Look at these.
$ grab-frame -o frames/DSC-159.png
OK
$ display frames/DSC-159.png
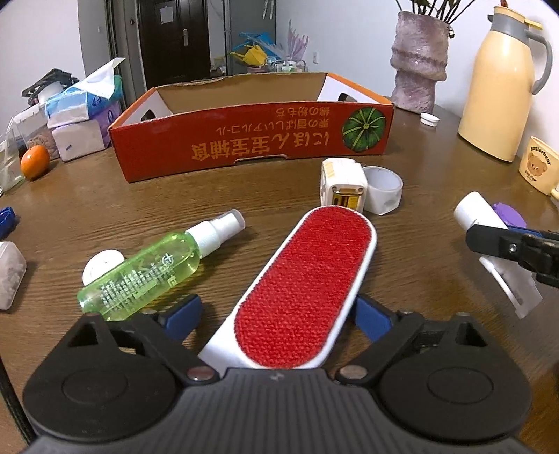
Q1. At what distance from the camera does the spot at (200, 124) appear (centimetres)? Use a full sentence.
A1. The spot at (200, 124) appears at a camera distance of 23.9 cm.

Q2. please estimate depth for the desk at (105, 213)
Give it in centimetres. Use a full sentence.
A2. In camera coordinates, the desk at (105, 213) has a depth of 22.9 cm.

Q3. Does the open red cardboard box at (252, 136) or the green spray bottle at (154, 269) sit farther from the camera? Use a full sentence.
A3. Of the open red cardboard box at (252, 136) and the green spray bottle at (154, 269), the camera is farther from the open red cardboard box.

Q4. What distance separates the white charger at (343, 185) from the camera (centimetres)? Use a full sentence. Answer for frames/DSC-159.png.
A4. The camera depth at the white charger at (343, 185) is 19.0 cm.

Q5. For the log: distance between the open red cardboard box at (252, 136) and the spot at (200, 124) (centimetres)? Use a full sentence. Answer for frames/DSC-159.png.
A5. The straight-line distance between the open red cardboard box at (252, 136) and the spot at (200, 124) is 5.6 cm.

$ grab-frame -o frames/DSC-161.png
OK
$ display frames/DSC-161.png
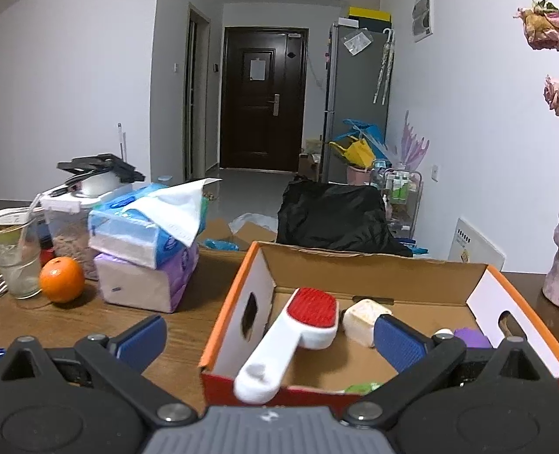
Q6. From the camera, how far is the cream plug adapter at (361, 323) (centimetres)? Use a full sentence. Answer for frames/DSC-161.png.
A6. The cream plug adapter at (361, 323) appears at a camera distance of 32.9 cm.

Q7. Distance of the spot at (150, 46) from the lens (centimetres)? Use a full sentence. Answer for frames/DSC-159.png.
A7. The spot at (150, 46) appears at a camera distance of 314.9 cm.

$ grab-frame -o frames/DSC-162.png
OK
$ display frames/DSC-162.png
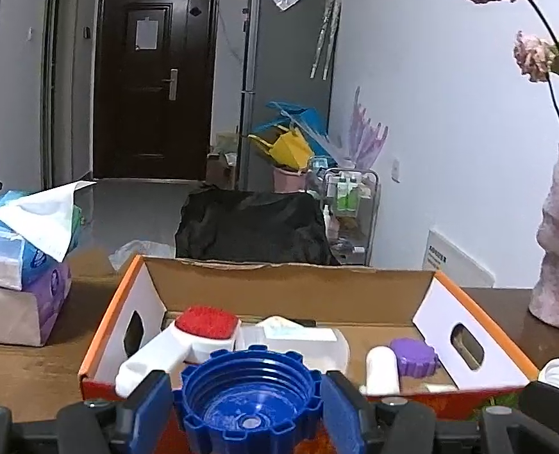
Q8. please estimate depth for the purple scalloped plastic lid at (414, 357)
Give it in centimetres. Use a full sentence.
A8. The distance between the lens and the purple scalloped plastic lid at (414, 357) is 42.8 cm.

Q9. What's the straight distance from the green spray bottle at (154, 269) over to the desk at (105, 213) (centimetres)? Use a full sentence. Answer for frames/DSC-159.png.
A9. The straight-line distance between the green spray bottle at (154, 269) and the desk at (105, 213) is 14.1 cm.

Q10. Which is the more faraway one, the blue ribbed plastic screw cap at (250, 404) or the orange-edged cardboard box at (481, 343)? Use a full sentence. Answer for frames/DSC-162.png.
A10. Comparing the orange-edged cardboard box at (481, 343) and the blue ribbed plastic screw cap at (250, 404), the more distant object is the orange-edged cardboard box.

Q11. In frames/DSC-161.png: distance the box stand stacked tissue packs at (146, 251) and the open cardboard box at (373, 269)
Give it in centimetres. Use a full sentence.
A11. The distance separating the box stand stacked tissue packs at (146, 251) and the open cardboard box at (373, 269) is roughly 27.5 cm.

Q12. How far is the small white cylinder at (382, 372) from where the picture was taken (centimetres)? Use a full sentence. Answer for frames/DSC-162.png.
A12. The small white cylinder at (382, 372) appears at a camera distance of 38.9 cm.

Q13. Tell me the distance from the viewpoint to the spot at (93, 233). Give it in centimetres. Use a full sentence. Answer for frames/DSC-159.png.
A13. Measured from the camera, the spot at (93, 233) is 20.8 cm away.

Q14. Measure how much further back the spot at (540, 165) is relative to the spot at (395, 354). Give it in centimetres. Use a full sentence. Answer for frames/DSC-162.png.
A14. The spot at (540, 165) sits deeper in the scene than the spot at (395, 354), by 58.0 cm.

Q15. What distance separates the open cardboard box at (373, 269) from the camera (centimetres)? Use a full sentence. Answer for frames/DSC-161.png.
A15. The z-distance from the camera to the open cardboard box at (373, 269) is 40.5 cm.

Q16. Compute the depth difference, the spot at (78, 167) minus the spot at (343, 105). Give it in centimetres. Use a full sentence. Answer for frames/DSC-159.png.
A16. From the camera, the spot at (78, 167) is more distant than the spot at (343, 105) by 6.1 cm.

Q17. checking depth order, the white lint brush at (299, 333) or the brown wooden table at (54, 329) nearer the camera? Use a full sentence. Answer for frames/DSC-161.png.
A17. Weighing the white lint brush at (299, 333) against the brown wooden table at (54, 329) for camera distance, the nearer is the white lint brush.

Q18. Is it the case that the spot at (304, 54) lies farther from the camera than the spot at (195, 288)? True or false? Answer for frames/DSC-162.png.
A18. true

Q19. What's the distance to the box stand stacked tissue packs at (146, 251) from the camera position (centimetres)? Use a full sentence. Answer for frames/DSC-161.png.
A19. The camera is separated from the box stand stacked tissue packs at (146, 251) by 33.2 cm.

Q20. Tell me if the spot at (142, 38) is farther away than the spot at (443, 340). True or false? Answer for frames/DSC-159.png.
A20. true

